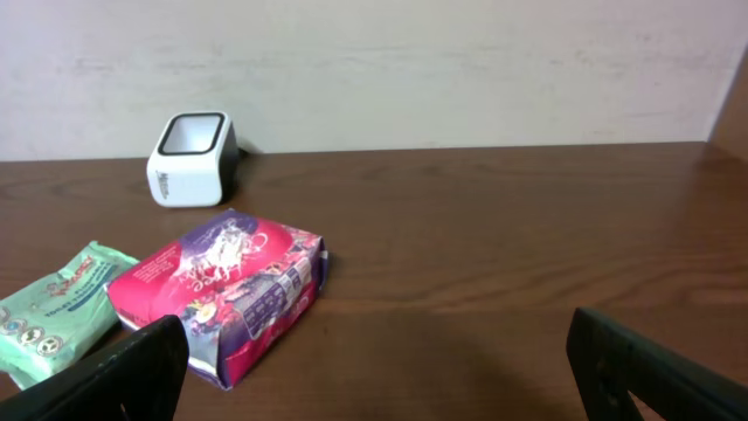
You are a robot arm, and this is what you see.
Which vertical edge of the frame is the closest one to the teal packet seen at <59, 315>, right or left?
left
Suppose the picture were reflected as in a mirror. Where would the teal packet seen at <59, 315> sit relative to the gripper, right or left?
right
If you faced the camera, which of your ears, left or right, would be farther from the pink box seen at <235, 278>?
left
Would you be wrong to say the pink box seen at <235, 278> is in neither the centre nor the left of the picture?
yes
